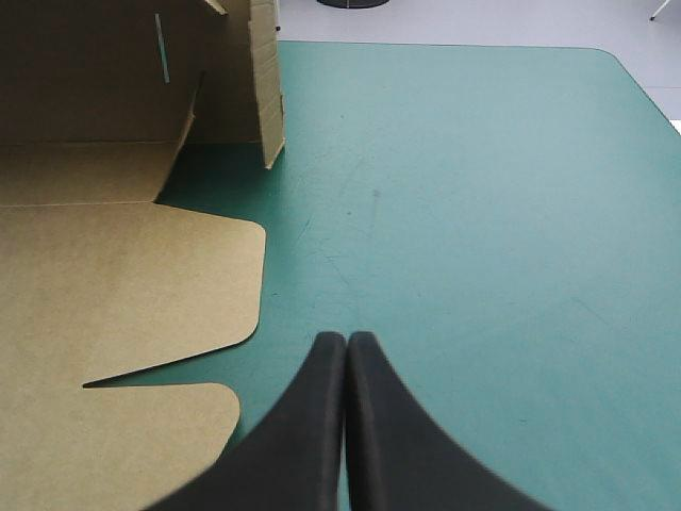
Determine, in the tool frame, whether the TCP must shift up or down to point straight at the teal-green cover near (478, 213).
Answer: Down.
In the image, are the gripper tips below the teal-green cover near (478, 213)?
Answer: Yes.
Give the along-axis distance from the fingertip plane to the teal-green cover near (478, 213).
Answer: 31.7 centimetres.
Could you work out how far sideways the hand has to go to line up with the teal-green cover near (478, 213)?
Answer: Right: 11.5 centimetres.
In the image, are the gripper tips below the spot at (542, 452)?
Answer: No.
